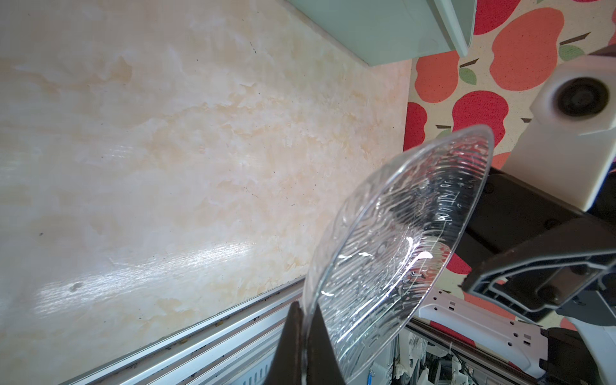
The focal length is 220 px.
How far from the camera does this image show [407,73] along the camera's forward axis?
0.69 m

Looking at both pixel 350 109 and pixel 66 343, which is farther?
pixel 350 109

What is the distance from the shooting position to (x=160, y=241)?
0.793 feet

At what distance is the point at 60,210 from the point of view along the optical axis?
18.5cm

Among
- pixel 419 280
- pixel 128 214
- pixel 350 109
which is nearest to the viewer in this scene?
pixel 419 280

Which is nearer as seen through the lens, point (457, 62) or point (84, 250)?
point (84, 250)

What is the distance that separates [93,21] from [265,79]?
7.21 inches

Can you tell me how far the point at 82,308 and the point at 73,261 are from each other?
0.04m

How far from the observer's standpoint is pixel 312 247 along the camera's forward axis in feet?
1.43

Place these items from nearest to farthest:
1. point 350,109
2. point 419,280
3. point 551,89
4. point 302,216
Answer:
1. point 551,89
2. point 419,280
3. point 302,216
4. point 350,109

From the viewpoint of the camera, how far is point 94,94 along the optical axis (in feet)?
0.63

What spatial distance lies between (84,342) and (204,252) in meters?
0.12

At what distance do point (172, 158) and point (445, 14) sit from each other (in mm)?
398

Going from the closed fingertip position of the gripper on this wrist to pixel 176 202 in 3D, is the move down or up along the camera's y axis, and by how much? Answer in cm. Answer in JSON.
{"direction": "up", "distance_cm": 3.6}

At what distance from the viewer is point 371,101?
0.54 m

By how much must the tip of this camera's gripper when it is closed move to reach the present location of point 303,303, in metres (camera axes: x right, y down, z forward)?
(0.001, -0.008, -0.008)

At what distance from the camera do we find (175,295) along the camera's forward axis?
10.21 inches

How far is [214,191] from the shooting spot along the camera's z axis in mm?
280

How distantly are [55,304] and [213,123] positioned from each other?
21.8 cm

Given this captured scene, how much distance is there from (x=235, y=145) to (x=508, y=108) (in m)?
0.74

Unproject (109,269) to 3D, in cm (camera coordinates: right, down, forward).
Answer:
(-19.2, 7.5, 21.3)

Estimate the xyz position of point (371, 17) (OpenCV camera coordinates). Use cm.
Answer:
(10.7, -25.2, 33.8)

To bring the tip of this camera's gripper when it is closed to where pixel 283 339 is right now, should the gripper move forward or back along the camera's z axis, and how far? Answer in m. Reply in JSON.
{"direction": "back", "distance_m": 0.023}

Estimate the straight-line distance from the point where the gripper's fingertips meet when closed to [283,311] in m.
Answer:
0.34

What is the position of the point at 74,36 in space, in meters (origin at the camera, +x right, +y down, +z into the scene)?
(-0.193, -0.120, 0.181)

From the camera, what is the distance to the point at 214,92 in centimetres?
26.8

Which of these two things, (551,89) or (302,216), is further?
(302,216)
